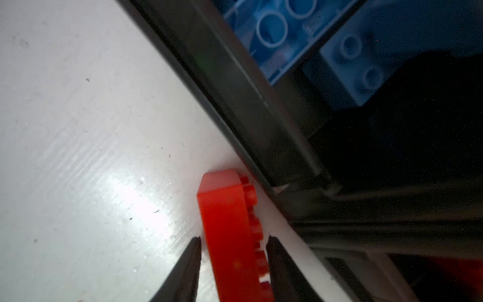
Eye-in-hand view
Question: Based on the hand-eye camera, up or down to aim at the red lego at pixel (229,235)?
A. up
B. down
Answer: A

